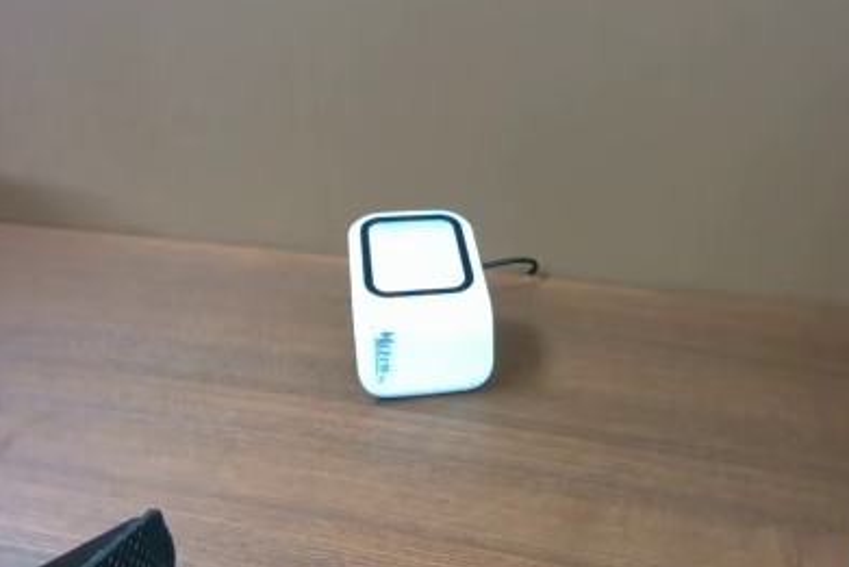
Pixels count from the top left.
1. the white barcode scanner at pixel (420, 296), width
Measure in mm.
90 mm.
